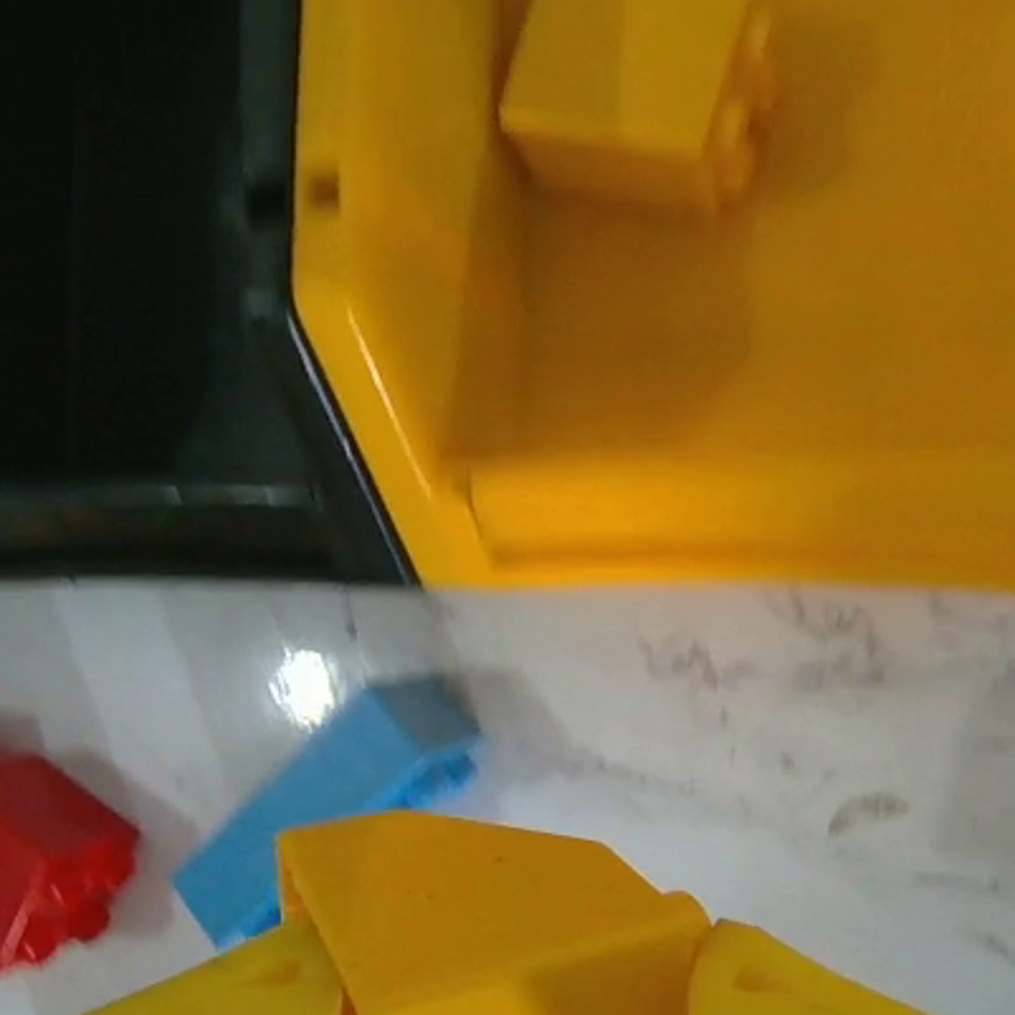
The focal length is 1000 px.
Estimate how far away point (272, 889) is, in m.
0.199
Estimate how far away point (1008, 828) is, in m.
0.185
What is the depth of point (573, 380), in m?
0.209
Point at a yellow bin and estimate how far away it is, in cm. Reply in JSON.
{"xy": [930, 358], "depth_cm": 18.8}
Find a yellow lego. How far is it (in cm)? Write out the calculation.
Position in the image: (639, 97)
Opposite edges: (502, 98), (773, 98)
Apparent size = 773 - 502 = 271 px
True size ≈ 5.1 cm
Distance = focal length · true size / apparent size = 1000 · 5.1 / 271 = 18.8 cm
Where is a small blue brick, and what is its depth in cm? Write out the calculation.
Position in the image: (401, 742)
Opposite edges: (188, 905), (458, 704)
Apparent size = √((458 - 188)² + (905 - 704)²) = 337 px
True size ≈ 6.9 cm
Distance = focal length · true size / apparent size = 1000 · 6.9 / 337 = 20.5 cm
